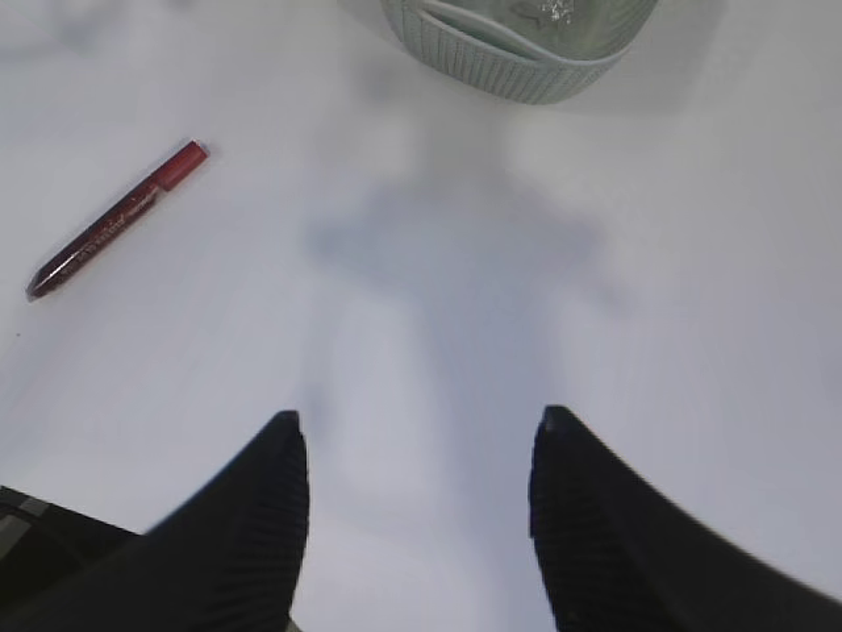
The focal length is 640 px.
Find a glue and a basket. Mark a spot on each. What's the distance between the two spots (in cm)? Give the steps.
Glue: pixel (119, 221), depth ~ 37.8 cm
Basket: pixel (507, 59), depth ~ 33.7 cm
Gap across the image ~ 23.5 cm
Depth gap = 37.8 - 33.7 = 4.1 cm
Total distance = sqrt(gap across the image**2 + depth gap**2) = sqrt(23.5**2 + 4.1**2) = 23.9 cm
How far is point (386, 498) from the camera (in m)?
0.378
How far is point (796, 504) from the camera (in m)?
0.387
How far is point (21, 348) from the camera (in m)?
0.379
